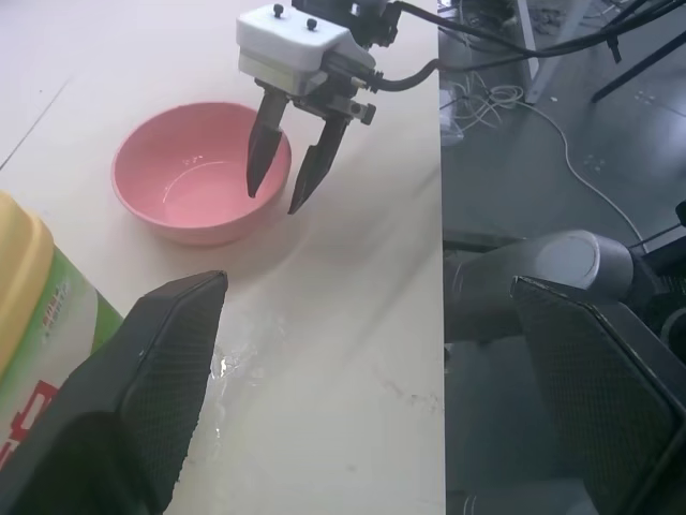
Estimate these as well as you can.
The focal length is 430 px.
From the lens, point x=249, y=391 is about 28.7 centimetres away.
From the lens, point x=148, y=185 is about 34.0 centimetres away.
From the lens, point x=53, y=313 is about 17.7 centimetres away.
